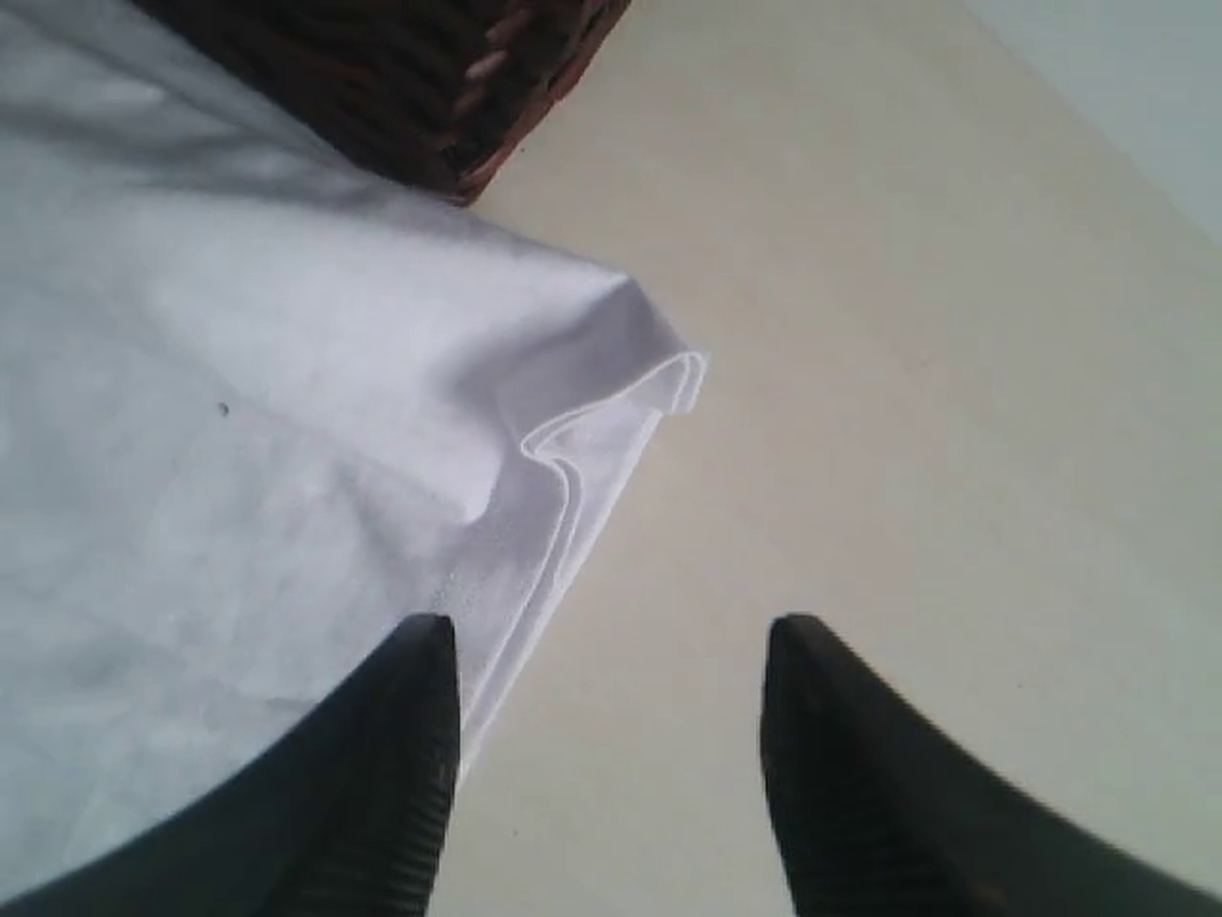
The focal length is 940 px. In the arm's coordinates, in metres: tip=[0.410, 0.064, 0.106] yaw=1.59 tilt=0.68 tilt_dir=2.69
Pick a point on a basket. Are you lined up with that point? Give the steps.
Basket: at (426, 90)
Spot straight below the gripper: (420, 662)
Error right in the picture: about -0.016 m
Error up in the picture: about 0.125 m
Picture right, in the arm's axes = (cos(yaw), sin(yaw)) = (cos(1.59), sin(1.59)) = (-0.019, 1.000)
Picture up, in the arm's axes = (-sin(yaw), cos(yaw)) = (-1.000, -0.019)
Move = error right * picture right + error up * picture up = -0.016 * (-0.019, 1.000) + 0.125 * (-1.000, -0.019) = (-0.125, -0.018) m
New position = tip + move = (0.410, 0.064) + (-0.125, -0.018) = (0.285, 0.046) m
Length of the move = sqrt((-0.125)^2 + (-0.018)^2) = 0.126 m
Lined up (within 0.02 m)? 0.126 >= 0.02, so no
